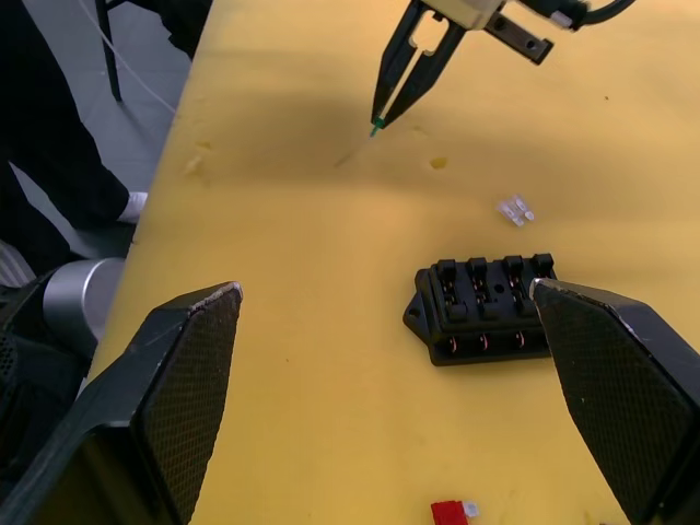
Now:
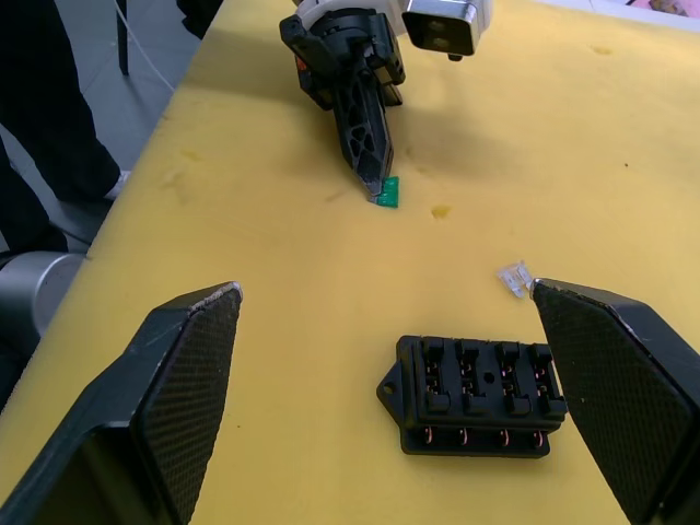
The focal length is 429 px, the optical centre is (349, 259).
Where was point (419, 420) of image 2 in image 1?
[443, 331]
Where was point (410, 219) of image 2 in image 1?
[412, 172]
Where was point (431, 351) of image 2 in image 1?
[445, 272]
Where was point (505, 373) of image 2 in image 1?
[513, 284]
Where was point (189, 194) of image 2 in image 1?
[211, 177]
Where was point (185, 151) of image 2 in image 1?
[201, 142]
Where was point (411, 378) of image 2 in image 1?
[431, 299]
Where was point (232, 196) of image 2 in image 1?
[249, 174]
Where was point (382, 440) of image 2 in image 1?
[413, 357]
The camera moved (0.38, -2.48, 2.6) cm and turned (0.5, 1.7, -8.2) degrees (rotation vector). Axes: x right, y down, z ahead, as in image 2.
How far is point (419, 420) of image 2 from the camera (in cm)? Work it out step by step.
Same point in image 1: (443, 331)
Lens distortion: small
With the camera's turn undone = (443, 331) rotated by (-0.5, -1.7, 8.2) degrees = (419, 346)
Parallax in y = 346 − 420 = -74 px
Pixels from centre = 346 − 259 = 87 px
Depth = (focal length × move down − pixels from centre × move ahead) ÷ parallax = (429 × (-2.48) − 87 × 2.6) ÷ (-74) = (-1063.92 − 226.2) ÷ (-74) = -1290.12 ÷ (-74) = 17.4 cm
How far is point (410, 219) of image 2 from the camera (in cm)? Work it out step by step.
Same point in image 1: (412, 172)
Lens distortion: small
With the camera's turn undone = (412, 172) rotated by (-0.5, -1.7, 8.2) degrees = (410, 185)
Parallax in y = 185 − 219 = -34 px
Pixels from centre = 185 − 259 = -74 px
Depth = (focal length × move down − pixels from centre × move ahead) ÷ parallax = (429 × (-2.48) − (-74) × 2.6) ÷ (-34) = (-1063.92 − (-192.4)) ÷ (-34) = -871.52 ÷ (-34) = 25.6 cm
